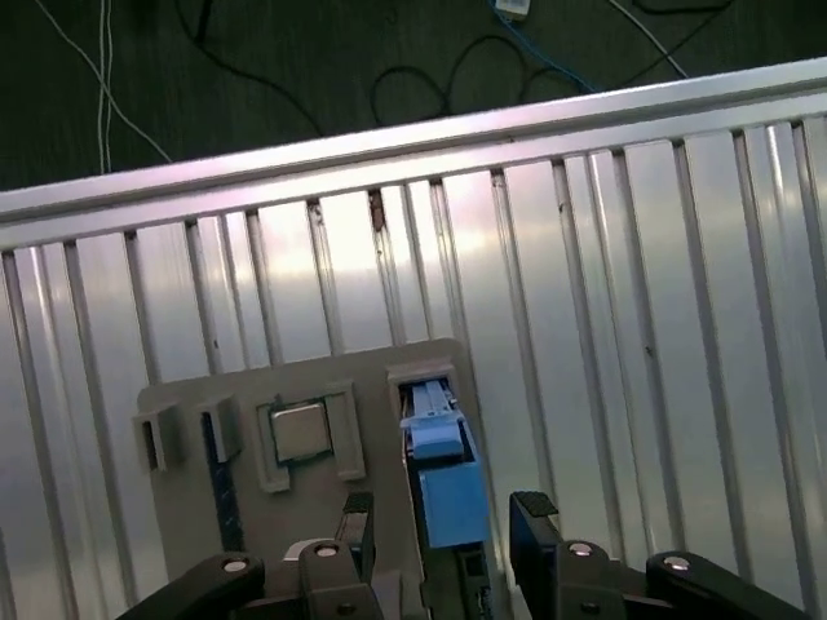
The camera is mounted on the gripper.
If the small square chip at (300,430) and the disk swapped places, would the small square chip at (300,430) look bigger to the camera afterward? yes
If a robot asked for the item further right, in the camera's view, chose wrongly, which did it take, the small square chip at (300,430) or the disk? the small square chip
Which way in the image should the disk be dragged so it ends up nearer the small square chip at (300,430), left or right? left
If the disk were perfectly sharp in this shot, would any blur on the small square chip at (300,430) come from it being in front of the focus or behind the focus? behind the focus
